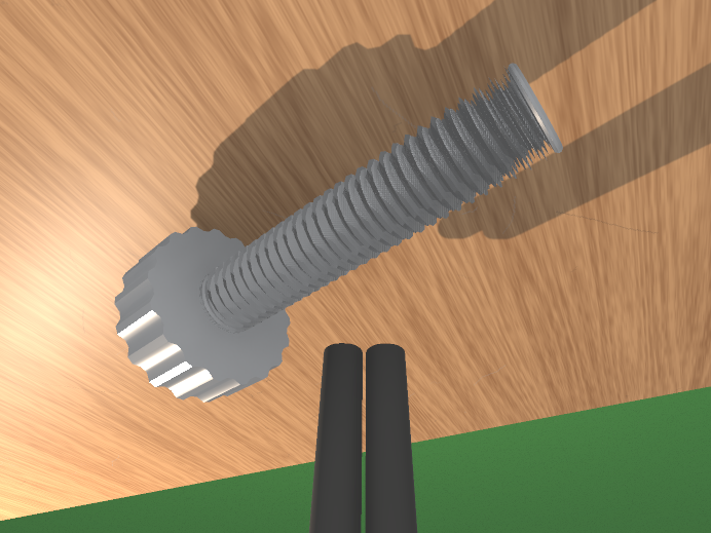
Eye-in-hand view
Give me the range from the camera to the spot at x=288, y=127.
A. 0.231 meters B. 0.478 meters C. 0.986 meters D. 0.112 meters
D.
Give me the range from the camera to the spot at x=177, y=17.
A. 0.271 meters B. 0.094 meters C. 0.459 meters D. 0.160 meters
B.
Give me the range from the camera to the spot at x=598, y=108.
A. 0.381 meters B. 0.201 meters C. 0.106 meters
C.
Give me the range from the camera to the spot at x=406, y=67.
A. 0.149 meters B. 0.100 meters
B.
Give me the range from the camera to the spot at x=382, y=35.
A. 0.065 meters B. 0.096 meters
B.
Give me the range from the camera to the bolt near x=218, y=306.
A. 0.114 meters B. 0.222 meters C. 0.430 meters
A.
